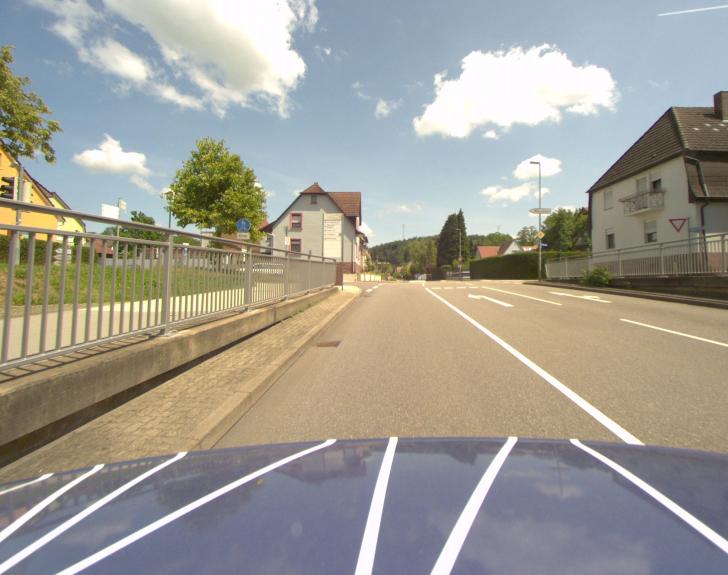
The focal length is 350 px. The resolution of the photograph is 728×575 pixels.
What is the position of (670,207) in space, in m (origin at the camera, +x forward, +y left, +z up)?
(18.08, -17.24, 4.46)

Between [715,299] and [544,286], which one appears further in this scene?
[544,286]

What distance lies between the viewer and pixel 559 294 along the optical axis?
53.5 feet

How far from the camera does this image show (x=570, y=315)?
32.2ft

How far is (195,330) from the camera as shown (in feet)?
17.0

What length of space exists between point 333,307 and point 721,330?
10072 millimetres

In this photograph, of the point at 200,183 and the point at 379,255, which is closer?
the point at 200,183

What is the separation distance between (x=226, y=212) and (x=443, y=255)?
59442 millimetres

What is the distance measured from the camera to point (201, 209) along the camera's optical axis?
20762mm

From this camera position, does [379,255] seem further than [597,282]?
Yes

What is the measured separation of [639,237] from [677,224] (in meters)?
3.68

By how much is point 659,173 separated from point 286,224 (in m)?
32.7

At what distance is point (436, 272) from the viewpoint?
256 feet

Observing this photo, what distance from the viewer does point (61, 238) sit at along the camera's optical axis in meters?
3.14

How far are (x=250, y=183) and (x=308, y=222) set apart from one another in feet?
56.6

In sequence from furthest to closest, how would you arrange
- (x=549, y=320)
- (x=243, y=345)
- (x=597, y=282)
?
(x=597, y=282), (x=549, y=320), (x=243, y=345)

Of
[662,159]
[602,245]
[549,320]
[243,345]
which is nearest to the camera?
[243,345]

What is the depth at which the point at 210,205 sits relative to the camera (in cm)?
2092

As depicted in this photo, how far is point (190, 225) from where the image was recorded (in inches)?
823

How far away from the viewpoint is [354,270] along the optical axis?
38570 mm

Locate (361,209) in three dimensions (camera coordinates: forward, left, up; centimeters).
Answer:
(4461, 12, 998)

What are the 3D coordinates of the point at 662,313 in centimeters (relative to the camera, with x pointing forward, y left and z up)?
(968, -878, -75)

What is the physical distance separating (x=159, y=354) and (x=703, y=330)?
395 inches
